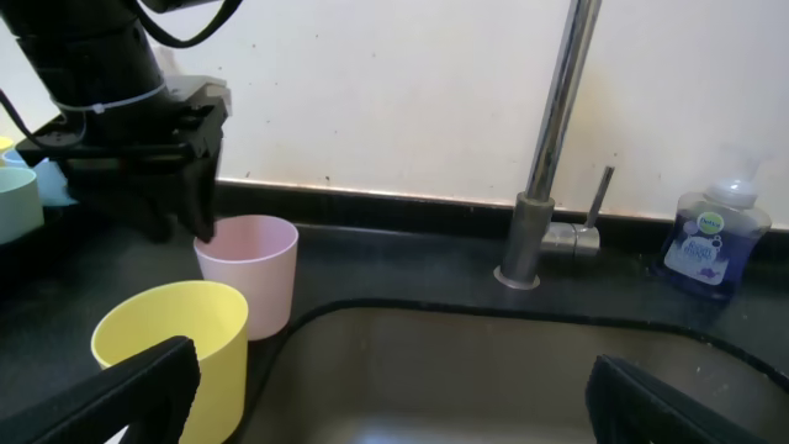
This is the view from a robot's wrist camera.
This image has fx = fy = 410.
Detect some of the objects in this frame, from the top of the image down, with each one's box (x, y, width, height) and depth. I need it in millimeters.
1. metal faucet: [494, 0, 120, 290], 399 mm
2. soap dispenser bottle: [655, 163, 117, 137], 403 mm
3. pink cup: [194, 215, 104, 125], 340 mm
4. yellow cup: [91, 281, 157, 163], 261 mm
5. sink: [240, 308, 549, 136], 340 mm

